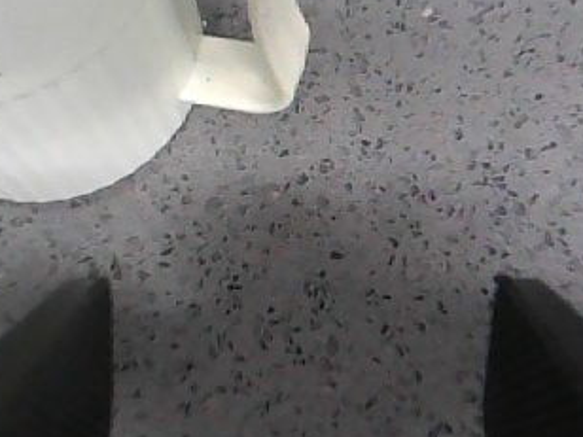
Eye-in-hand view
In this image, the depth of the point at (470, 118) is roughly 0.226 m.
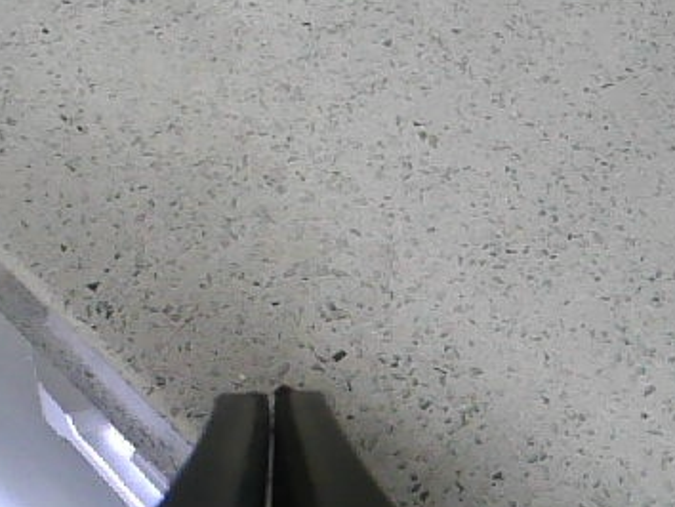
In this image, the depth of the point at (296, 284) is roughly 0.252 m.
